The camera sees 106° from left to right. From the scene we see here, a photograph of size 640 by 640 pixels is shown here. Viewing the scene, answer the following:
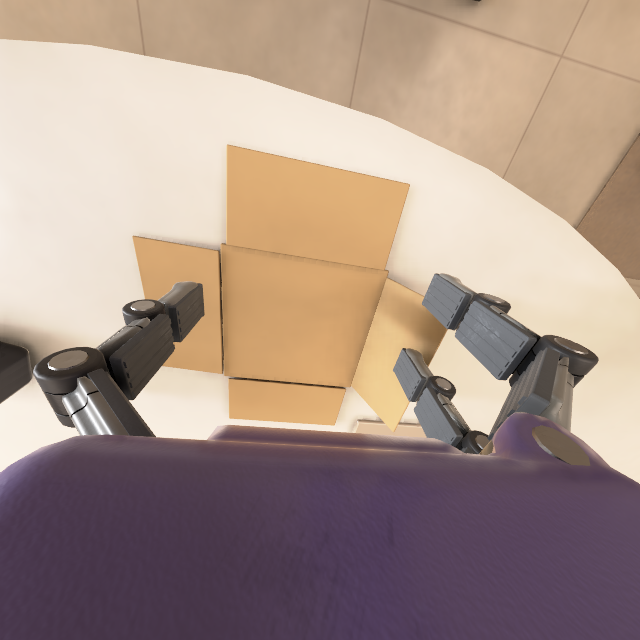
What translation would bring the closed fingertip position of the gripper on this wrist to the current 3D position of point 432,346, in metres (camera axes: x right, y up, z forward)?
(0.082, -0.022, 0.018)

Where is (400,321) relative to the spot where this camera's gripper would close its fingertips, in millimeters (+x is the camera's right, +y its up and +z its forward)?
(66, -5, 38)

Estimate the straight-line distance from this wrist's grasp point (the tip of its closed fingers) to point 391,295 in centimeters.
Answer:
7.5

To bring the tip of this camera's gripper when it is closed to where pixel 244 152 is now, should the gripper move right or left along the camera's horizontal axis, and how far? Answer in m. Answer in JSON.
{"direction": "left", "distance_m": 0.042}

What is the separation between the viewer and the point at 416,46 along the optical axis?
68.9 cm

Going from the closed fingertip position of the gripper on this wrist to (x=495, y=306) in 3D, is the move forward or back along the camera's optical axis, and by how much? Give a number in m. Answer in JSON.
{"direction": "back", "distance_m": 0.043}

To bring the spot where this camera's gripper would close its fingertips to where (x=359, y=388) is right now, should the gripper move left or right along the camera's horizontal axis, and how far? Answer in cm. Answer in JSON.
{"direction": "right", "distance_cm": 4.3}

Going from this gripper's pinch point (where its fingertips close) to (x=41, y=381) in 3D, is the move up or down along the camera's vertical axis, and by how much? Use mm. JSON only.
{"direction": "down", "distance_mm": 21}

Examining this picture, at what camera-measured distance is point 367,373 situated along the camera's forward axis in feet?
0.735

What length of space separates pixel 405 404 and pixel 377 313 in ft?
0.253

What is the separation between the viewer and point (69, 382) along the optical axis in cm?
6.7

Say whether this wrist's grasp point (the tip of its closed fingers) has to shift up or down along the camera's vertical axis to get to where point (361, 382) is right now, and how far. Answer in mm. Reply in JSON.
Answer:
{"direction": "down", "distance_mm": 65}

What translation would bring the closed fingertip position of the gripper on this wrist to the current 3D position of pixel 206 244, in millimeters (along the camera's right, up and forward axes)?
(-79, 51, 28)

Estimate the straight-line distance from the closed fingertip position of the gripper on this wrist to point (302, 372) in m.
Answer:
0.108

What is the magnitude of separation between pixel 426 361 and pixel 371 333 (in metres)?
0.055

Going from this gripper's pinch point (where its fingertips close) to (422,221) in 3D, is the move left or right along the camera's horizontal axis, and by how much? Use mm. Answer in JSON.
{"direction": "right", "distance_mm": 79}

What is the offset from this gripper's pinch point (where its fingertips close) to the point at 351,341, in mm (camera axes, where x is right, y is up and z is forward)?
(33, -24, 75)

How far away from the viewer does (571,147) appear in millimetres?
836

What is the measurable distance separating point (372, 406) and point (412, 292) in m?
0.116

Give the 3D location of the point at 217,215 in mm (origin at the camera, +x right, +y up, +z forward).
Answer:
(-71, 73, 165)
